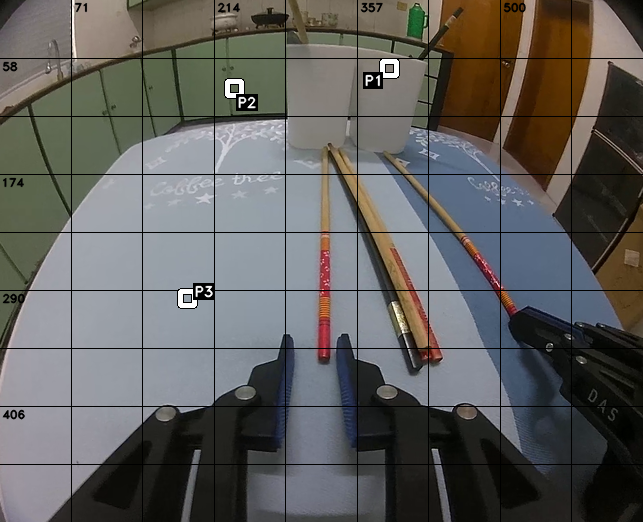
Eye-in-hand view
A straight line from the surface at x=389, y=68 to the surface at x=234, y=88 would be 200.0 centimeters long.
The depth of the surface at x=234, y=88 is 166.5 centimeters.
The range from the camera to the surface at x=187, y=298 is 13.9 centimeters.
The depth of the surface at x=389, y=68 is 21.0 centimeters.
